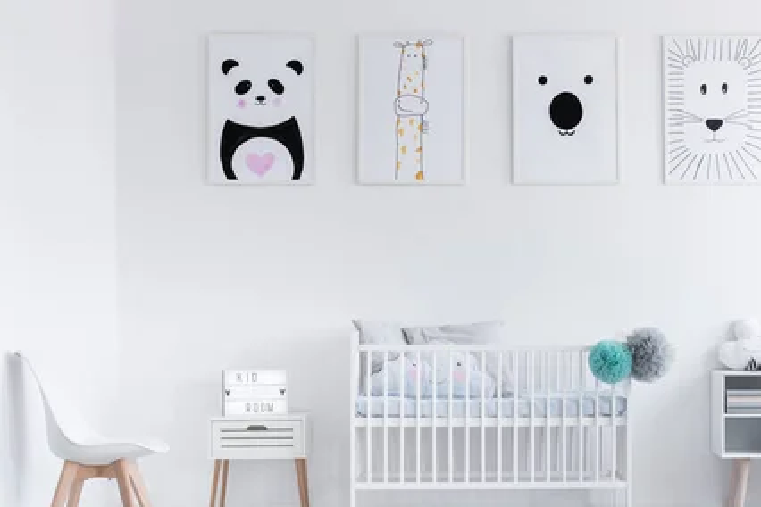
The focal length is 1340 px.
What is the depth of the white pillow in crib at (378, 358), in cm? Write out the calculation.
Edges: (366, 320), (366, 375)
True size: about 22.3 cm
Apparent size = 375 - 320 = 55 px
Depth = focal length * true size / apparent size = 1340 * 22.3 / 55 = 543.3 cm
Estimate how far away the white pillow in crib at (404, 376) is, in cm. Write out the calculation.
Edges: (368, 378), (431, 377)
True size: about 24.0 cm
Apparent size = sqrt((431 - 368)^2 + (378 - 377)^2) = 63 px
Depth = focal length * true size / apparent size = 1340 * 24.0 / 63 = 510.5 cm
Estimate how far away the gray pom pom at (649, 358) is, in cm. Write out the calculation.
Edges: (649, 327), (649, 383)
True size: about 20.7 cm
Apparent size = 383 - 327 = 56 px
Depth = focal length * true size / apparent size = 1340 * 20.7 / 56 = 495.3 cm
